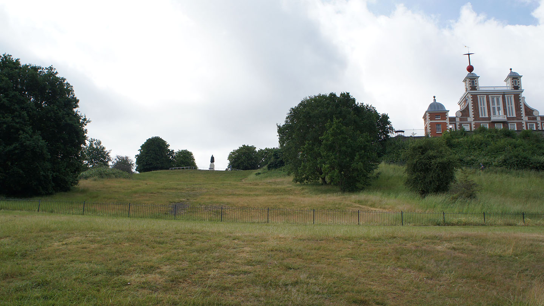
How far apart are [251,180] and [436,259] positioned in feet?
192

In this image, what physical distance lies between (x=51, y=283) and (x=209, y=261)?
13.3 feet

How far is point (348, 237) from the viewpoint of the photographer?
45.6 ft

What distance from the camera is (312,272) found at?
9.59m

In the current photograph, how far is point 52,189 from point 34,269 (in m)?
31.1

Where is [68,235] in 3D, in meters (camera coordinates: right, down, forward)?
(-7.72, 3.14, 12.51)

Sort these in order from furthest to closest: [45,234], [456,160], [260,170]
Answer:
1. [260,170]
2. [456,160]
3. [45,234]

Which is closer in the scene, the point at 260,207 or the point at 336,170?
the point at 260,207

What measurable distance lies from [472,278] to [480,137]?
48795 millimetres

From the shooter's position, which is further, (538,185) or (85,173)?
(85,173)

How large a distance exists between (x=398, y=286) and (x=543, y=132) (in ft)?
198

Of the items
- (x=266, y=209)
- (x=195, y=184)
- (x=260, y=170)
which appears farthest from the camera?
(x=260, y=170)

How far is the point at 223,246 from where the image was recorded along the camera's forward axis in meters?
11.7

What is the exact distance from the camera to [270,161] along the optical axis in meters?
77.9

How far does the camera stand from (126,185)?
154 ft

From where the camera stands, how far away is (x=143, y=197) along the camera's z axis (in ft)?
119

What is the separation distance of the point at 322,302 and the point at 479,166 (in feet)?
148

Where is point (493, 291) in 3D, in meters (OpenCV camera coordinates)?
(5.91, 3.70, 8.80)

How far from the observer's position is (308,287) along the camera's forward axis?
853 centimetres

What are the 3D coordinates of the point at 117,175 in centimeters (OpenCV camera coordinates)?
(-2860, 422, 6103)

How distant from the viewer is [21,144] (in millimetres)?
30438

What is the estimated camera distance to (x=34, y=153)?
3152 cm

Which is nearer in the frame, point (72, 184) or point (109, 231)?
point (109, 231)
